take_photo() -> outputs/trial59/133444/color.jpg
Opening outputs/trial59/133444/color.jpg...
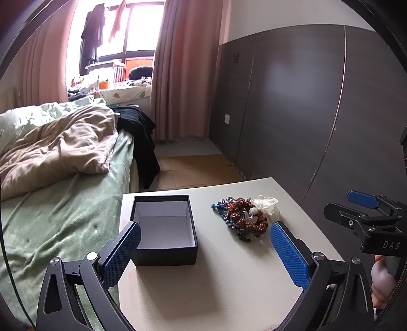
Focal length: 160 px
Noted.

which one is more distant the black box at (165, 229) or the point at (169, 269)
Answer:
the black box at (165, 229)
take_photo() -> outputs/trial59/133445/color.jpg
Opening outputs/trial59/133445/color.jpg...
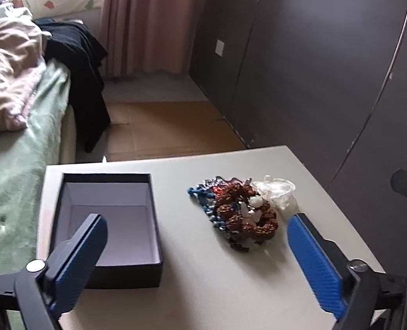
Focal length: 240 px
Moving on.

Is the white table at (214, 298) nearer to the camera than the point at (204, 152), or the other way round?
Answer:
the white table at (214, 298)
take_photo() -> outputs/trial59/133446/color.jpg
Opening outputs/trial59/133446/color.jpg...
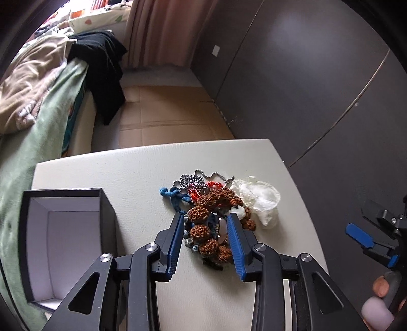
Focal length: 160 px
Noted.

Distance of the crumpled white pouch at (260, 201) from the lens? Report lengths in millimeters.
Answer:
approximately 190 mm
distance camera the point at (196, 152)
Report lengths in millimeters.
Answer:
approximately 235 mm
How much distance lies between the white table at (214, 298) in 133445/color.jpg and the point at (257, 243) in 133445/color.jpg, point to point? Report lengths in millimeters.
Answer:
approximately 94 mm
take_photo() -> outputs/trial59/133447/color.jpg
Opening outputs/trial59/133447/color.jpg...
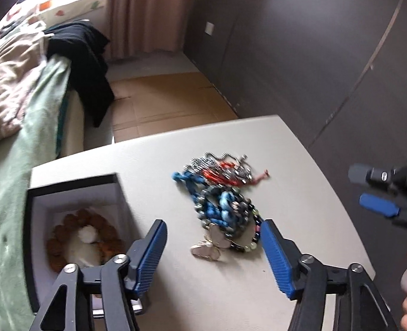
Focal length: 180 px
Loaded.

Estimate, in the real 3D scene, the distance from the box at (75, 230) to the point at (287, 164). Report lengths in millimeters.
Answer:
approximately 295 mm
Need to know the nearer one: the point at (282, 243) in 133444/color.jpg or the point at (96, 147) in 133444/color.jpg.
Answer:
the point at (282, 243) in 133444/color.jpg
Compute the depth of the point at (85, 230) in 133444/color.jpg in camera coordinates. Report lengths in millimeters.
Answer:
approximately 240 mm
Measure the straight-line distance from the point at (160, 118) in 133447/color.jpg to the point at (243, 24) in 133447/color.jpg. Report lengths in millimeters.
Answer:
approximately 679 mm
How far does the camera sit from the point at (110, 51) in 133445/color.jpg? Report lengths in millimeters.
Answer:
approximately 1385 mm
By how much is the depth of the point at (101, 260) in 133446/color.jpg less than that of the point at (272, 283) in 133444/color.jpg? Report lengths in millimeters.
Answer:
143 mm
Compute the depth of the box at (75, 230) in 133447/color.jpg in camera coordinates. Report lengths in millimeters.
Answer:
approximately 140 mm
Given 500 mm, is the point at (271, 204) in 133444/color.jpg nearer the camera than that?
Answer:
yes
